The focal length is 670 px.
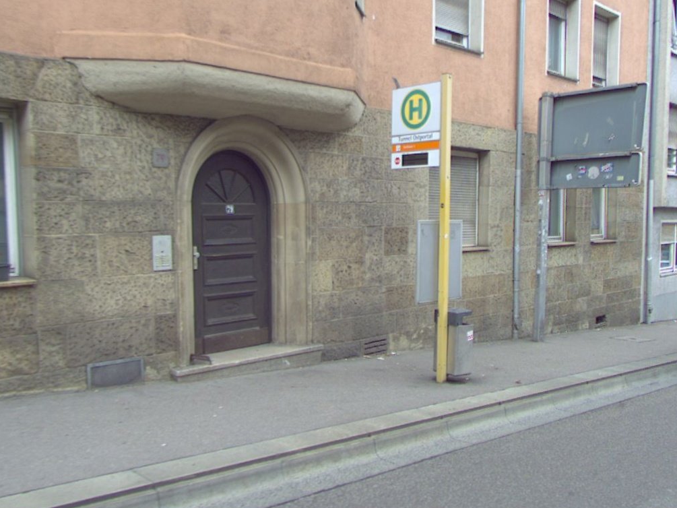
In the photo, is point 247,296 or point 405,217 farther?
point 405,217

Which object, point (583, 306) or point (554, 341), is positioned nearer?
point (554, 341)

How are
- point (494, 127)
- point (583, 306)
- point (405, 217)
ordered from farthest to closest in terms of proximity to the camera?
point (583, 306) → point (494, 127) → point (405, 217)

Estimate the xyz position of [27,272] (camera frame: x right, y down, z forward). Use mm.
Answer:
(-2849, 163, 5930)

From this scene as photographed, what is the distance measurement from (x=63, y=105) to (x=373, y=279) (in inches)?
180

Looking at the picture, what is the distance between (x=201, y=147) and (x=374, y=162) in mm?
2772

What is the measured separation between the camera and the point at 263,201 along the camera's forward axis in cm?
804

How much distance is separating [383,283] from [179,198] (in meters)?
3.41

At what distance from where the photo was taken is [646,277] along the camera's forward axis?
15.8 metres

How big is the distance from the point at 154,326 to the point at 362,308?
313 cm

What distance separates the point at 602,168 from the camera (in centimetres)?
1100

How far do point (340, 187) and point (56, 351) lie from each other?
4.01 m

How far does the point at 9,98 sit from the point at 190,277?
2445 mm

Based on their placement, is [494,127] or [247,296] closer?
[247,296]

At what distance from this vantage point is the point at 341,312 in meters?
8.56

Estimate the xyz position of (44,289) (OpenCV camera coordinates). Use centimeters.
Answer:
(-264, 30, 583)

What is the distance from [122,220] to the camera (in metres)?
6.37

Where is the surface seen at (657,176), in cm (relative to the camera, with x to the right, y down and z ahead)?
(720, -169, 1578)

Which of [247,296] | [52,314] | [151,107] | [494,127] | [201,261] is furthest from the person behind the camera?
[494,127]

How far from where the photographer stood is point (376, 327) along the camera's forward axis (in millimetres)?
9044

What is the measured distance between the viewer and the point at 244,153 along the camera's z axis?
772 cm

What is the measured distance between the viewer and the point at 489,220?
11.1 metres

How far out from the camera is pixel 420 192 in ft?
31.8
